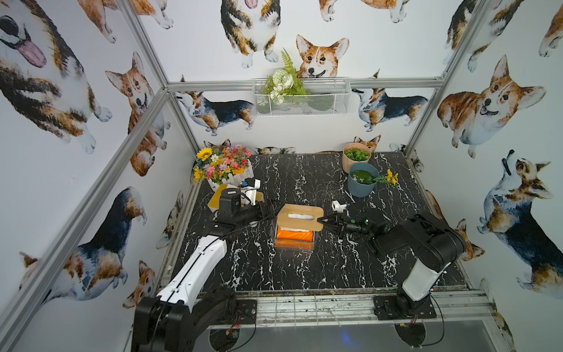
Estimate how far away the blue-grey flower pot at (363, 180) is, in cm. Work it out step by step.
Edge pixels: (363, 163), (363, 196)
Actual size ≈ 15.8 cm
Apparent size = 196 - 163 = 33 px
Focal length ≈ 220 px
Depth = focal length * actual size / apparent size = 220 * 15.8 / 33 = 105.3 cm
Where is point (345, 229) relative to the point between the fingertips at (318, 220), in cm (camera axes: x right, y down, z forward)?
9.1, 2.0, -4.4
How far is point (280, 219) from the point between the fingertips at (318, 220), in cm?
14.0
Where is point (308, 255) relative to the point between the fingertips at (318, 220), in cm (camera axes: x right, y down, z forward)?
-3.0, 15.5, 6.9
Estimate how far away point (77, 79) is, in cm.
55.7
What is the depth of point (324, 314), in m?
0.750
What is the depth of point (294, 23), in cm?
79.4
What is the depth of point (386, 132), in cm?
117.1
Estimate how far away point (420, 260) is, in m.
0.523
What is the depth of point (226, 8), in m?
0.753
